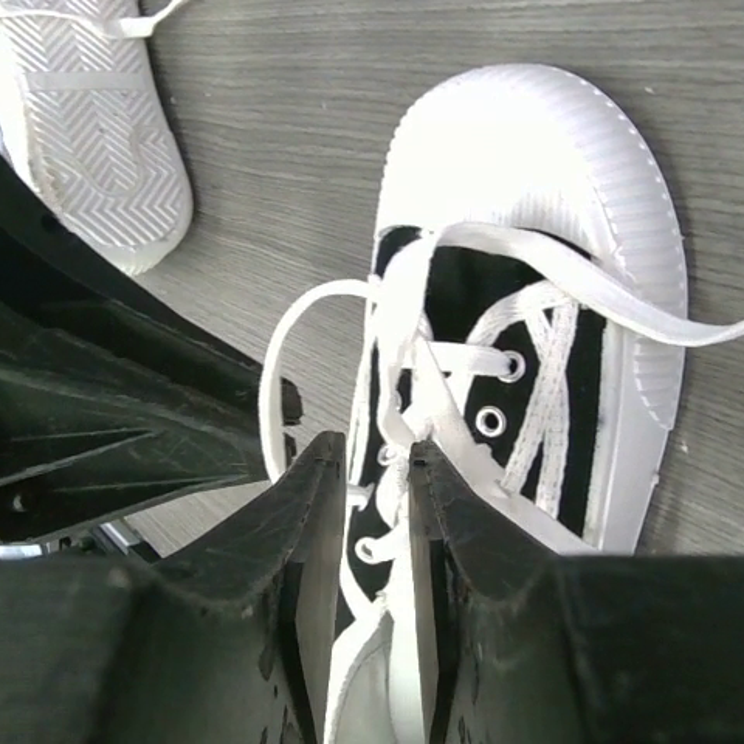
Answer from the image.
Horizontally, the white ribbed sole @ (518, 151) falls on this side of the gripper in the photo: right
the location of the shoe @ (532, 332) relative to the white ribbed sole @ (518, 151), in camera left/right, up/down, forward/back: 0.3 cm to the right, 4.7 cm down and 0.1 cm back
